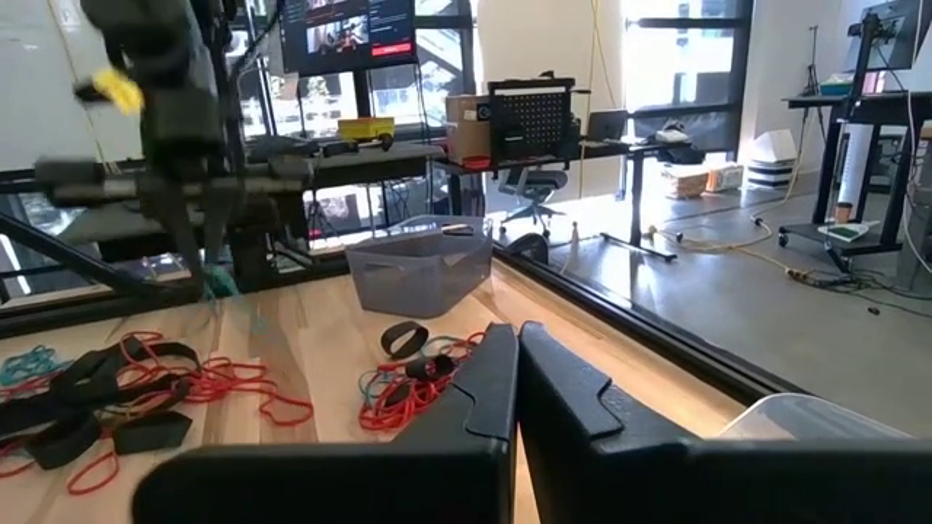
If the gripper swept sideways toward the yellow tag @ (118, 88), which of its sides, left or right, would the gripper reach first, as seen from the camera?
right
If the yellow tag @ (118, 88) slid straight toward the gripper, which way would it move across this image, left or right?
right
